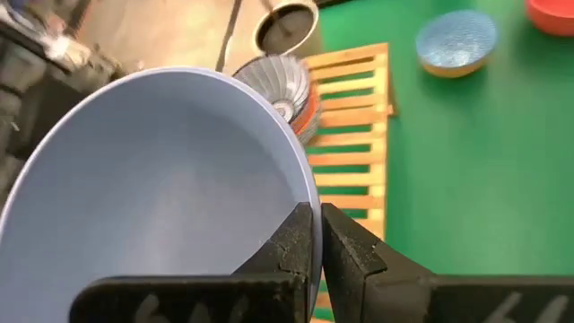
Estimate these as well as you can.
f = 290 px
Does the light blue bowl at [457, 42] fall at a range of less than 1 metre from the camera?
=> Yes
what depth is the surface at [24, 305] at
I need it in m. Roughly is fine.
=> About 0.13 metres.
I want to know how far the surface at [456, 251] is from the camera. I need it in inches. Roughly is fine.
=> The depth is 16 inches.
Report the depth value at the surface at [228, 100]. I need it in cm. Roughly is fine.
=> I'd estimate 13 centimetres.
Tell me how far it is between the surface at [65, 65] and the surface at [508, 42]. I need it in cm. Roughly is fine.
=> That's roughly 346 centimetres.
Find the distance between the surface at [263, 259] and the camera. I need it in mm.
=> About 64 millimetres from the camera.
